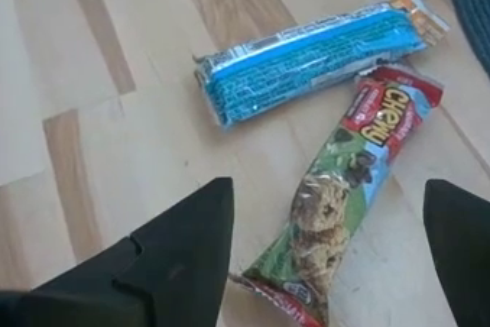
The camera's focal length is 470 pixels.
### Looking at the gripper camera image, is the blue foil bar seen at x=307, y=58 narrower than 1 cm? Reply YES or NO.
NO.

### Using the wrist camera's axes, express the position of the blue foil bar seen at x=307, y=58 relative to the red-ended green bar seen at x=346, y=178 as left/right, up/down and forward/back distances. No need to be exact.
Left: 1 cm, then up: 5 cm, then forward: 3 cm.

